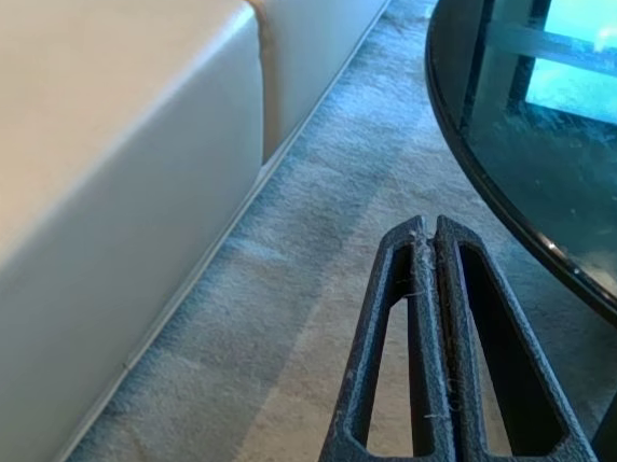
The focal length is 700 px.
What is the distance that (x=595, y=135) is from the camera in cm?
62.4

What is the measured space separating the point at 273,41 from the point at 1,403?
0.542 metres

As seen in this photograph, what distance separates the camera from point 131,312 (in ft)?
2.473

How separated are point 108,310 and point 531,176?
1.371ft

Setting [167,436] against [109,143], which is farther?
[167,436]

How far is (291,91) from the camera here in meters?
1.019

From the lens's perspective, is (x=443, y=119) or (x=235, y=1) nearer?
(x=443, y=119)

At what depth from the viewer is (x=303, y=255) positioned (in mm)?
1110

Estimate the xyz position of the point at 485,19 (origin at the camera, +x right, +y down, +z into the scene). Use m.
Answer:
(0.192, -0.228, 0.770)

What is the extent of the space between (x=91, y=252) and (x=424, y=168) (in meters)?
0.737

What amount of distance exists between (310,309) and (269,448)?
230 millimetres

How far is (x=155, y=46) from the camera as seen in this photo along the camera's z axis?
0.749m

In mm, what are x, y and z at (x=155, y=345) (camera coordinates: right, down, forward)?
(-209, 160, 989)

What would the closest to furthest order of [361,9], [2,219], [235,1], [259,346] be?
[2,219] < [235,1] < [259,346] < [361,9]

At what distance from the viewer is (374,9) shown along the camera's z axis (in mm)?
1307

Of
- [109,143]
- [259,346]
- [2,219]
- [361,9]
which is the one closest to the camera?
[2,219]

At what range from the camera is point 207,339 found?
0.994 m

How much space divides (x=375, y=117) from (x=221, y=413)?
0.675 meters

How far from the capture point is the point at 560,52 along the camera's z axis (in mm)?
725

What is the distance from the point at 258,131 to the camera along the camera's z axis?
0.967m

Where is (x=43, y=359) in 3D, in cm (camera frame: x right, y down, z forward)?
(-22.8, 11.3, 62.7)

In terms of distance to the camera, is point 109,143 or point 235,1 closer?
point 109,143

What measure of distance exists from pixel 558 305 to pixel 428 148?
0.399 m
